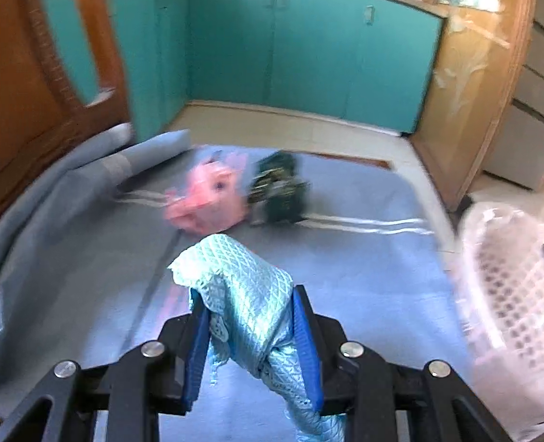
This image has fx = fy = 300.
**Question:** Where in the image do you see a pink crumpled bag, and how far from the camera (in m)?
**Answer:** column 210, row 194, 0.249 meters

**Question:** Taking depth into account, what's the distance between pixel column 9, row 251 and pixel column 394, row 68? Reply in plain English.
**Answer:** Roughly 1.615 meters.

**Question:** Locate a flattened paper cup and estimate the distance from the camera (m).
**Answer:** This photo doesn't show any flattened paper cup.

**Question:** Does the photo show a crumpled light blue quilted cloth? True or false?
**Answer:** True.

